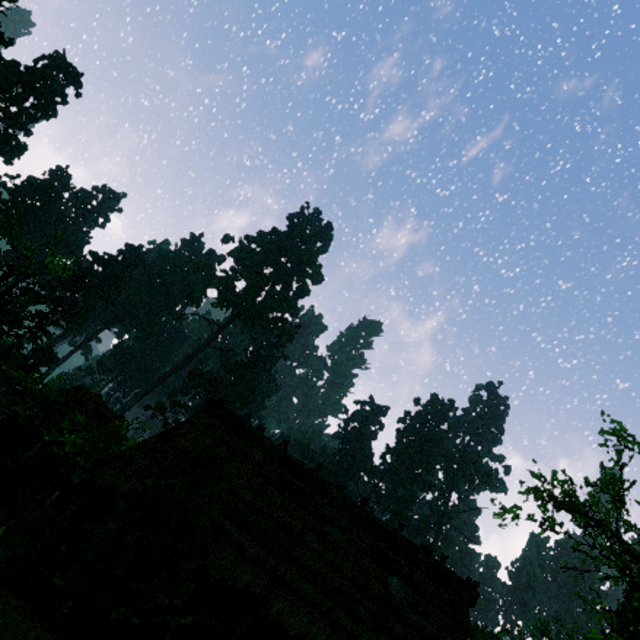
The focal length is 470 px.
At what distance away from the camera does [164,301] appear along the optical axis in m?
80.3

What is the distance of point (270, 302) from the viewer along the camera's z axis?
73.1 metres

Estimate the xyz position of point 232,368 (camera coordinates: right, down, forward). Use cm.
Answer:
(-1311, 742, 7213)

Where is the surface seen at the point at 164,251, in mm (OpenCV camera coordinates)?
(-25645, -11252, 80300)

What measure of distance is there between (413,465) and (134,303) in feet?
168

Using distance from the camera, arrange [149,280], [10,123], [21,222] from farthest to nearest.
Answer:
[149,280] → [21,222] → [10,123]

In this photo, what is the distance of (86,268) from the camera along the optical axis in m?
66.8

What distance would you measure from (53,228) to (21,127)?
15307 millimetres

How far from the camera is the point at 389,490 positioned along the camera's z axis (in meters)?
73.8

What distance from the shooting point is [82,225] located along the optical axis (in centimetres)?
7716

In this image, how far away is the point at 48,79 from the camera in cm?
5986

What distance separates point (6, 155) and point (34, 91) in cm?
821

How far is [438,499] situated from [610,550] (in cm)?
6508

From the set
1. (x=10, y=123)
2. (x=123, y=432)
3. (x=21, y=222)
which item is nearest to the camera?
(x=123, y=432)

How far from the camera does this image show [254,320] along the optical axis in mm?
68875

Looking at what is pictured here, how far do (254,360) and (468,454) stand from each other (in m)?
38.0

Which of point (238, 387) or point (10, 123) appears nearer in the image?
point (10, 123)

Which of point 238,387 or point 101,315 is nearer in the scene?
point 238,387

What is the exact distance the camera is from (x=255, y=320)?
67842 millimetres

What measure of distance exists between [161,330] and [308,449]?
3105 cm

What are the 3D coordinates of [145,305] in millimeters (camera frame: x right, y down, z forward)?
(-27260, -2169, 76043)

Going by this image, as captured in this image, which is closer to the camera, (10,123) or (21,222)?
(10,123)

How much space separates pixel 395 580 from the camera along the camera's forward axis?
15120mm
